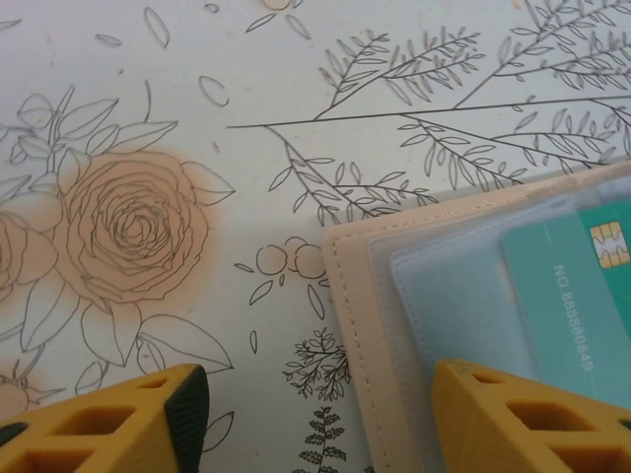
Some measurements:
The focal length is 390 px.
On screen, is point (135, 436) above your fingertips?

No

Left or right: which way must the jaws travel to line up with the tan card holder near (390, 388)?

Right

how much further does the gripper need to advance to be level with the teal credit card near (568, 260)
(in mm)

19 millimetres

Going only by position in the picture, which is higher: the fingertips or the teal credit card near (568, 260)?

The teal credit card near (568, 260)

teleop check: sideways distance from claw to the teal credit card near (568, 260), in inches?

2.6 inches right

